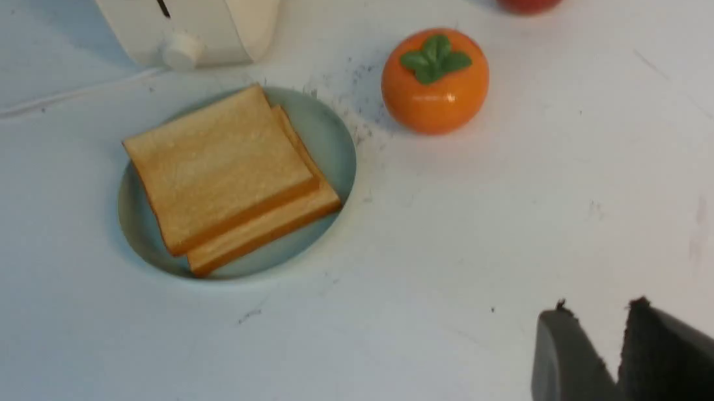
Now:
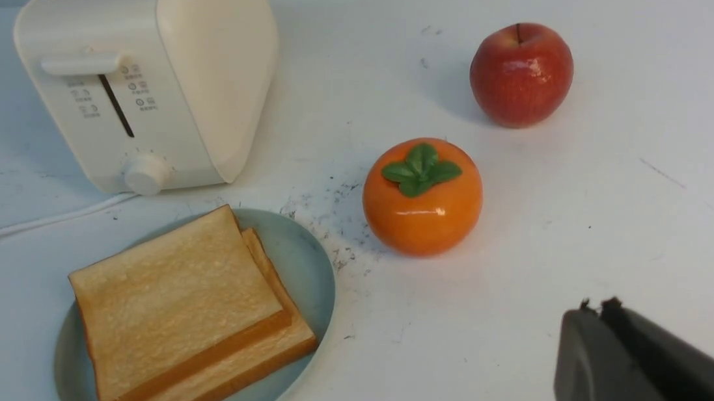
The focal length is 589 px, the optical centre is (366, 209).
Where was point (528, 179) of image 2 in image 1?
[530, 67]
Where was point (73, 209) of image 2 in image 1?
[111, 80]
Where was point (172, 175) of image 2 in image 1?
[205, 52]
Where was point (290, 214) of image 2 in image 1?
[312, 92]
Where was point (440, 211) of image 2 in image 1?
[450, 97]
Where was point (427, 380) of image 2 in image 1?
[432, 237]
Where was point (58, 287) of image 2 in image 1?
[108, 151]
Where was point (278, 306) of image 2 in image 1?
[309, 174]
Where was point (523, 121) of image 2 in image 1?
[531, 10]
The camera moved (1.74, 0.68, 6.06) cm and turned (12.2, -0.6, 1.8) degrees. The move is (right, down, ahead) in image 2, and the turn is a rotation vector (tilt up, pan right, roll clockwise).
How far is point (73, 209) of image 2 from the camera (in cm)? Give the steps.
In image 1: (111, 80)
Lens distortion: small
Without the rotation = (111, 80) rotated by (-12.2, 0.6, -1.8) degrees = (122, 215)
Disparity in x = 122 - 73 = 49 px
Pixels from centre = 122 - 366 = -244 px
Depth = (focal length * move right - pixels from centre * move ahead) / disparity = (589 * 1.74 - (-244) * 6.06) / 49 = (1024.86 - (-1478.64)) / 49 = 2503.5 / 49 = 51.1 cm
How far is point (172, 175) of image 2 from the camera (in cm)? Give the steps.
In image 1: (205, 52)
Lens distortion: small
Without the rotation = (205, 52) rotated by (-12.2, 0.6, -1.8) degrees = (214, 186)
Disparity in x = 214 - 172 = 42 px
Pixels from centre = 214 - 366 = -152 px
Depth = (focal length * move right - pixels from centre * move ahead) / disparity = (589 * 1.74 - (-152) * 6.06) / 42 = (1024.86 - (-921.12)) / 42 = 1945.98 / 42 = 46.3 cm
